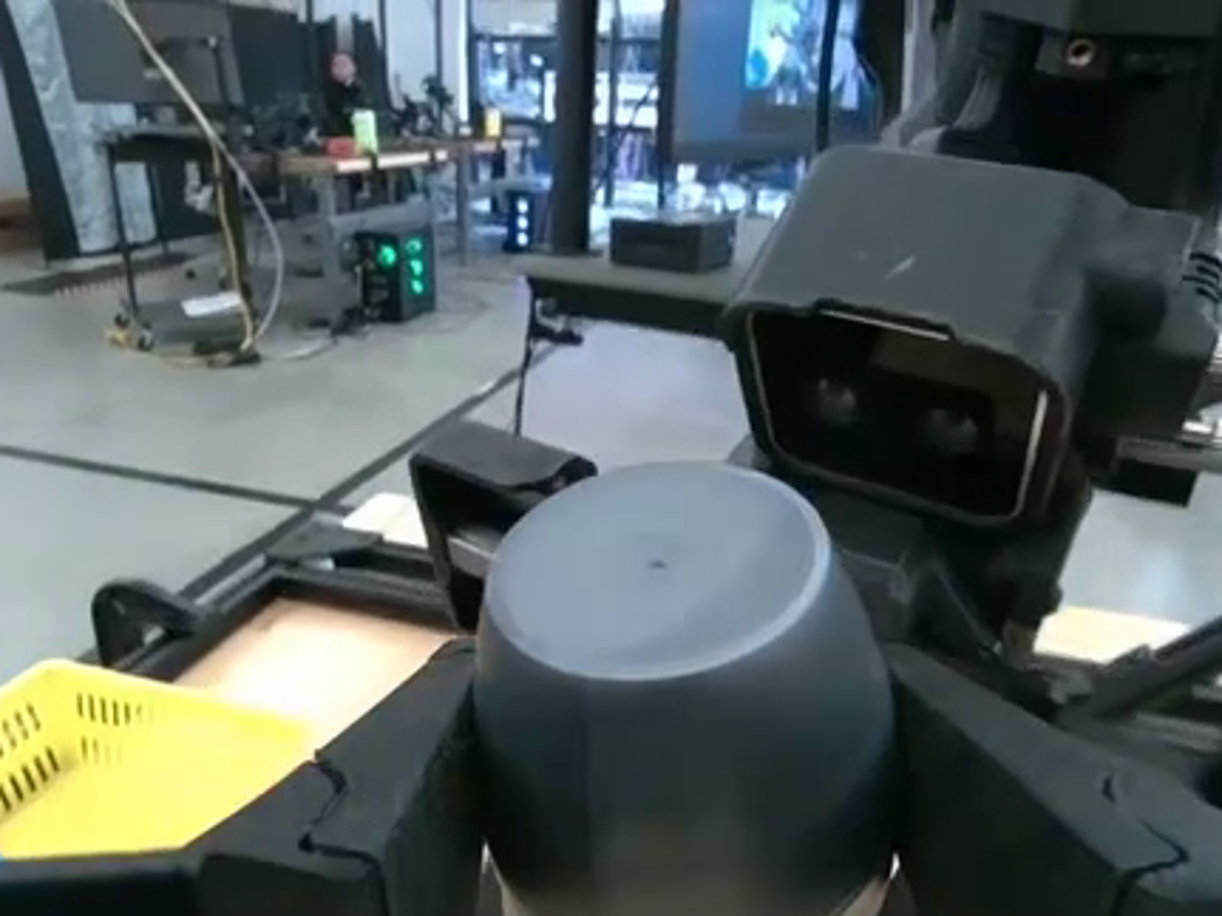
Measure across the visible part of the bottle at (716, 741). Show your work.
Actual size ≈ 3.9 cm
Endpoints: (480, 741), (894, 741)
Size in the image = 894 - 480 = 414 px
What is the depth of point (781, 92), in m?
0.957
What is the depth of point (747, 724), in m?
0.075
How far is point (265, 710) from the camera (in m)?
0.421
